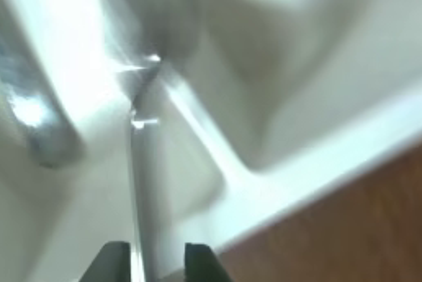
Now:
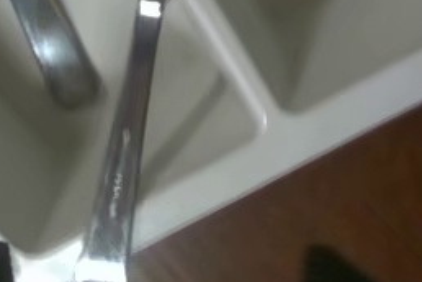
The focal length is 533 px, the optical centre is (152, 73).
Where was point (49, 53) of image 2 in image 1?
[33, 116]
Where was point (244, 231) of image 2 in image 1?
out of view
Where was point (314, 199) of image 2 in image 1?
[296, 250]
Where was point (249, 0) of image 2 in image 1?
[218, 62]
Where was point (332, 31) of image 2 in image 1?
[298, 91]
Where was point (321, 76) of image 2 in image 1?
[287, 134]
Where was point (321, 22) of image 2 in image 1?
[288, 81]
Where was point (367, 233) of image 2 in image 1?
out of view
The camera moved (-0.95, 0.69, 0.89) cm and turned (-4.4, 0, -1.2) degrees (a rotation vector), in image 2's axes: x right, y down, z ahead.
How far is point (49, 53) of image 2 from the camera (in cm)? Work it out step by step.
In image 1: (33, 116)
Lens distortion: small
Without the rotation = (33, 116) rotated by (4.4, 0, 1.2) degrees = (33, 72)
Shift in y = 72 − 53 = 19 px
Pixels from centre = 72 − 73 = -1 px
Depth = (focal length × move down − pixels from centre × move ahead) ÷ shift = (533 × 0.69 − (-1) × 0.89) ÷ 19 = (367.77 − (-0.89)) ÷ 19 = 368.66 ÷ 19 = 19.4 cm
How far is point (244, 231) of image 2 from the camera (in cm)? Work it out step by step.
In image 1: out of view, so can't triangulate
Estimated depth ≈ 25.4 cm
